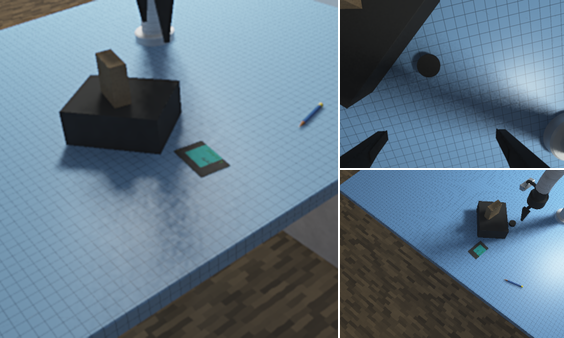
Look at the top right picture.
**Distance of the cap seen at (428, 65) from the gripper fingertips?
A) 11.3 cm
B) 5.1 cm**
A

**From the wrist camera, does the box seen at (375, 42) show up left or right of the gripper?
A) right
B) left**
B

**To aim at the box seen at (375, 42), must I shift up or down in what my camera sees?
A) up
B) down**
A

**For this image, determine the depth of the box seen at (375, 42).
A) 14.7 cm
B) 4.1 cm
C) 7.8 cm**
A

